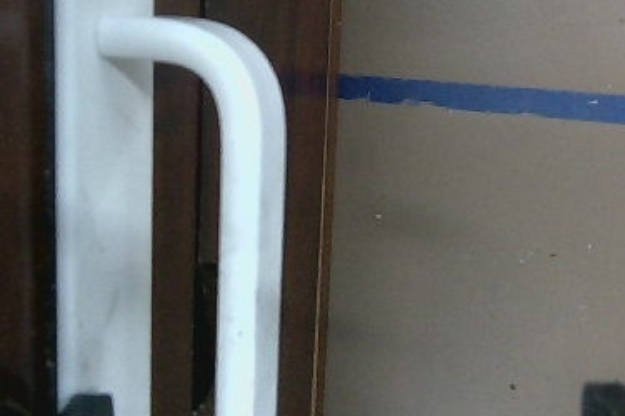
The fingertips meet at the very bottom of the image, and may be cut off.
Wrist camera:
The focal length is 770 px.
1. How far back from the lens is the white bar handle located at (249,223)? (in millimetres) Format: JSON
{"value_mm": 131}
2. In the camera's picture, would you move the gripper up or down to point at the white bar handle located at (249,223)? Format: JSON
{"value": "up"}
3. How far must the arm move sideways so the gripper is aligned with the white bar handle located at (249,223)? (in millimetres) Format: JSON Count right as positive.
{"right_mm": -18}
